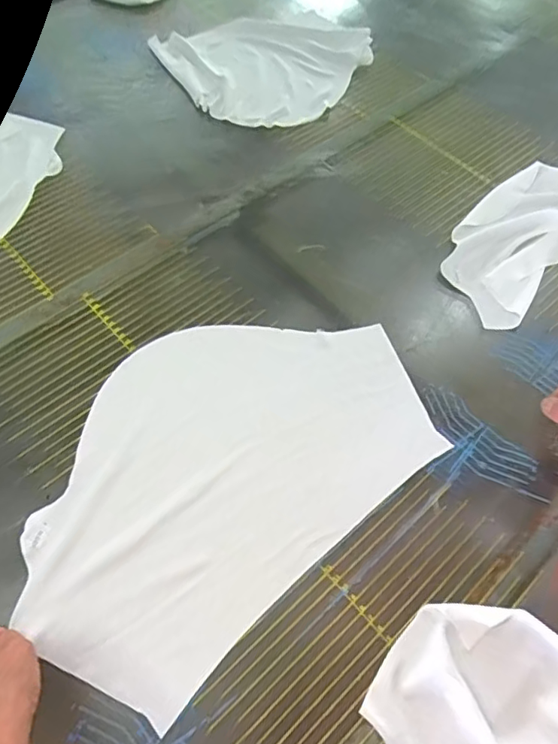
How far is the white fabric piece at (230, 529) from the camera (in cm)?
48.5
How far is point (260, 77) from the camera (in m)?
0.787
